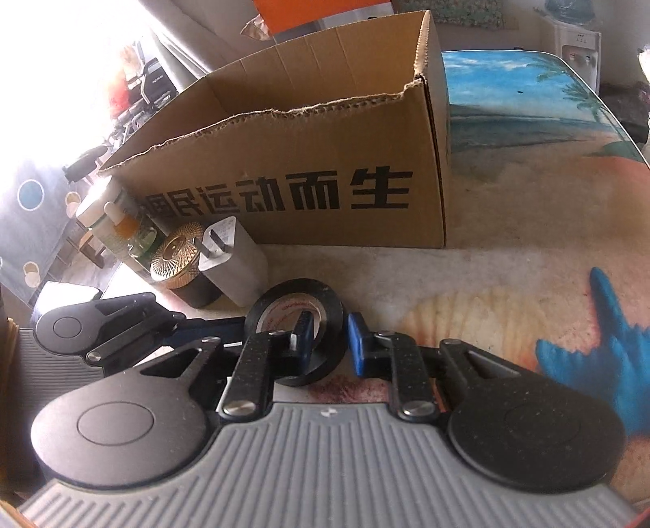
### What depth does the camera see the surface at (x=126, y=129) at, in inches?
55.1 in

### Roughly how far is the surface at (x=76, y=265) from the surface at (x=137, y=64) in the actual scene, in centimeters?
154.1 cm

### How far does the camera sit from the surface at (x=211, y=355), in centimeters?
8.0 cm

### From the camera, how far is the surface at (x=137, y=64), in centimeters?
163.6 cm

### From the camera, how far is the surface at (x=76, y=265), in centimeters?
157.2 cm

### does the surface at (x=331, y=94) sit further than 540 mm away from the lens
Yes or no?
No

